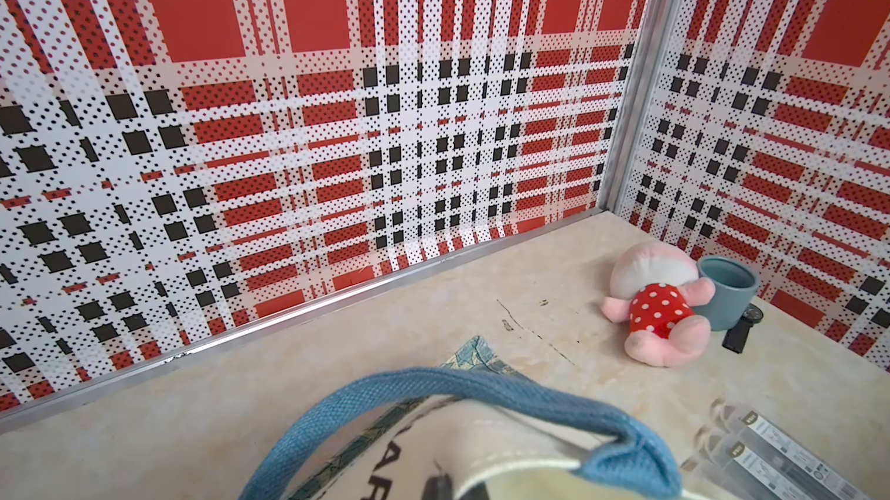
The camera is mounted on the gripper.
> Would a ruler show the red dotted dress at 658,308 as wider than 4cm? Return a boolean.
True
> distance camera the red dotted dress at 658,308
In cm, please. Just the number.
49.6
